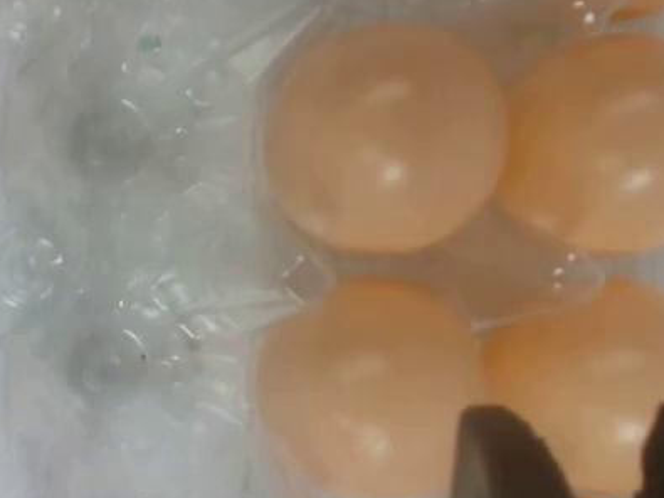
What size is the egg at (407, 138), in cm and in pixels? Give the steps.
Real span ≈ 4.8 cm
Edges: (266, 138), (505, 138)
Apparent span = 505 - 266 = 239 px
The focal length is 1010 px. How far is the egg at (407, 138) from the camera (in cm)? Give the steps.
Distance = focal length × real span / apparent span = 1010 × 4.8 / 239 = 20.3 cm
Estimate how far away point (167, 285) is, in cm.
23.2
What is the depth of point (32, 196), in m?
0.227
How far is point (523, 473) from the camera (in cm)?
9.5
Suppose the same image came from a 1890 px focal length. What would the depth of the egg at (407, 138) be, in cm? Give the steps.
Distance = focal length × real span / apparent span = 1890 × 4.8 / 239 = 38.0 cm
